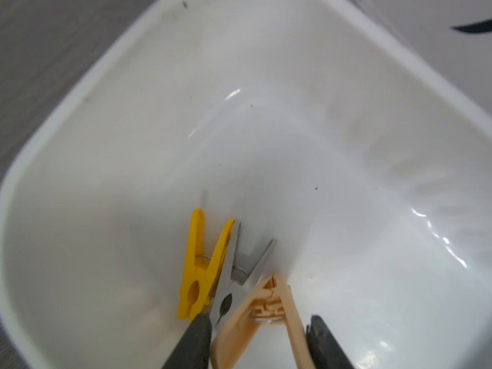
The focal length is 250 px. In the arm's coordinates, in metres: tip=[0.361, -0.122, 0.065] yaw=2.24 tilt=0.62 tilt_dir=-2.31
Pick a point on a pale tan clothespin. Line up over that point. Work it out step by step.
Pale tan clothespin: pixel (254, 307)
Where the gripper would land: (273, 304)
Error right in the image ≈ -0.009 m
Error up in the image ≈ -0.002 m
Image right, in the arm's axes = (cos(yaw), sin(yaw)) = (cos(2.24), sin(2.24)) = (-0.620, 0.784)
Image up, in the arm's axes = (-sin(yaw), cos(yaw)) = (-0.784, -0.620)
Move = error right · image right + error up · image up = -0.009 · (-0.620, 0.784) + (-0.002) · (-0.784, -0.620) = (0.007, -0.006) m
Goal = tip + move = (0.361, -0.122) + (0.007, -0.006) = (0.368, -0.128) m
Distance to move = √(0.007² + (-0.006)²) = 0.009 m
Lined up before moving (within 0.02 m)? 0.009 < 0.02, so yes
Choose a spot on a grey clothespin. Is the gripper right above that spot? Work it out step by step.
Grey clothespin: pixel (226, 294)
Where the gripper would land: (273, 304)
Error right in the image ≈ -0.026 m
Error up in the image ≈ 0.000 m
Image right, in the arm's axes = (cos(yaw), sin(yaw)) = (cos(2.24), sin(2.24)) = (-0.620, 0.784)
Image up, in the arm's axes = (-sin(yaw), cos(yaw)) = (-0.784, -0.620)
Move = error right · image right + error up · image up = -0.026 · (-0.620, 0.784) + 0.000 · (-0.784, -0.620) = (0.016, -0.020) m
Goal = tip + move = (0.361, -0.122) + (0.016, -0.020) = (0.377, -0.142) m
Distance to move = √(0.016² + (-0.020)²) = 0.026 m
Lined up (within 0.02 m)? 0.026 ≥ 0.02, so no
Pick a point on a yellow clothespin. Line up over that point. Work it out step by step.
Yellow clothespin: pixel (202, 268)
Where the gripper would land: (273, 304)
Error right in the image ≈ -0.041 m
Error up in the image ≈ 0.013 m
Image right, in the arm's axes = (cos(yaw), sin(yaw)) = (cos(2.24), sin(2.24)) = (-0.620, 0.784)
Image up, in the arm's axes = (-sin(yaw), cos(yaw)) = (-0.784, -0.620)
Move = error right · image right + error up · image up = -0.041 · (-0.620, 0.784) + 0.013 · (-0.784, -0.620) = (0.015, -0.040) m
Goal = tip + move = (0.361, -0.122) + (0.015, -0.040) = (0.376, -0.162) m
Distance to move = √(0.015² + (-0.040)²) = 0.043 m
Lined up before moving (within 0.02 m)? 0.043 ≥ 0.02, so no
